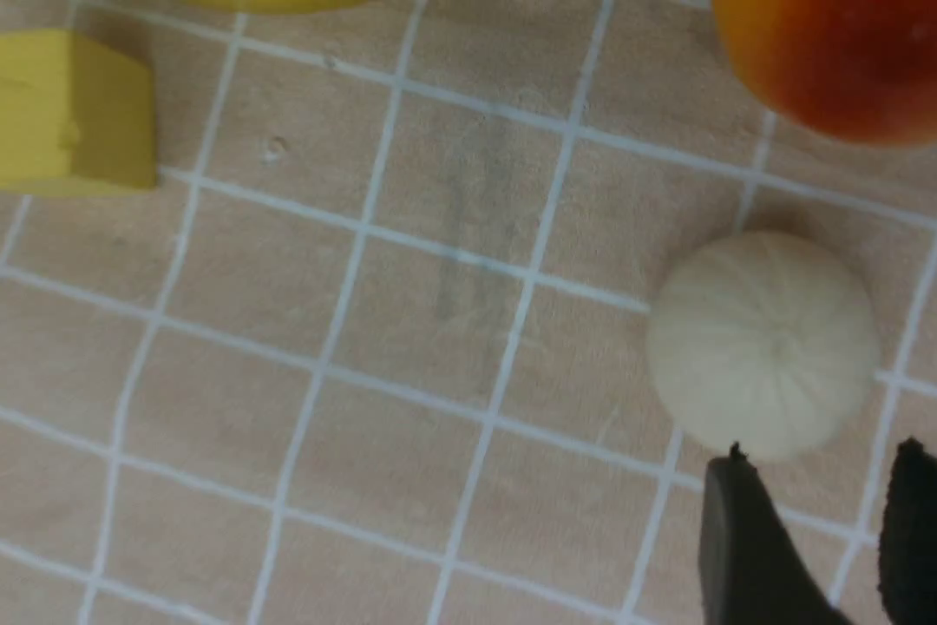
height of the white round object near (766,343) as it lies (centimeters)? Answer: Around 2.9cm.
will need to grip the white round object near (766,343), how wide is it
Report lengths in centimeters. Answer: Around 5.5cm.
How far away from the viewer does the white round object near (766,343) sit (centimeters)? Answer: Around 18.4cm.
